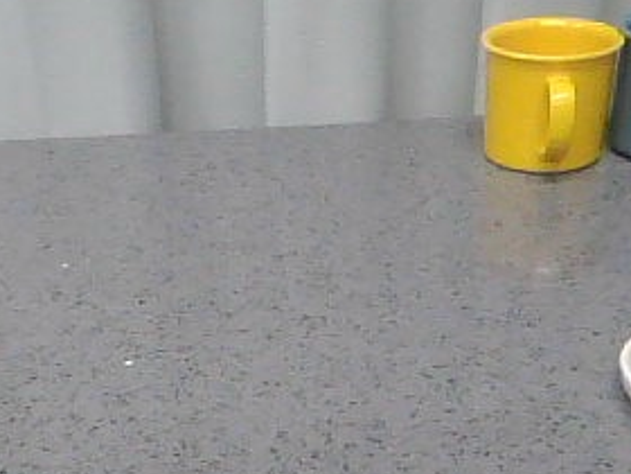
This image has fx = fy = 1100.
Which way should the yellow mug slide to reach the farther side edge of the photo, right or left?

Left.

Moving the yellow mug away from the photo's centre by pushing: which side is the pusher on, left or right?

Left.

